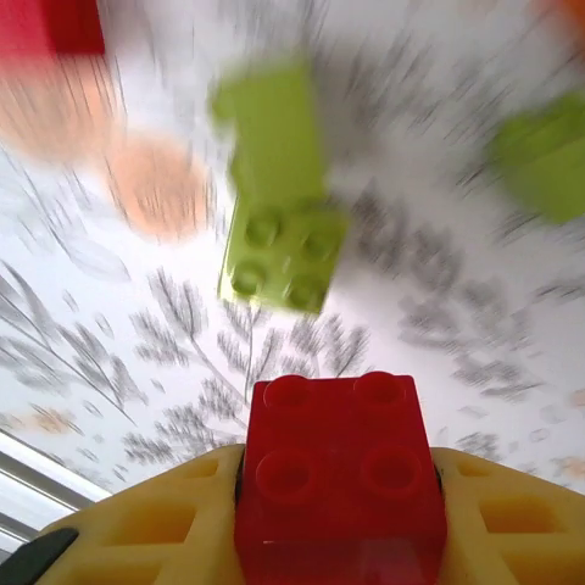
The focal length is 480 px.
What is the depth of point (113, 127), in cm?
13.4
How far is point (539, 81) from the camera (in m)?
0.137
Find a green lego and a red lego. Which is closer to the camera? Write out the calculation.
Green lego: at (570, 157), depth ≈ 11.6 cm
Red lego: at (341, 502), depth ≈ 7.1 cm
Compare the depths: 7.1 < 11.6
Closer: red lego
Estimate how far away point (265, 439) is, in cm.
8.0
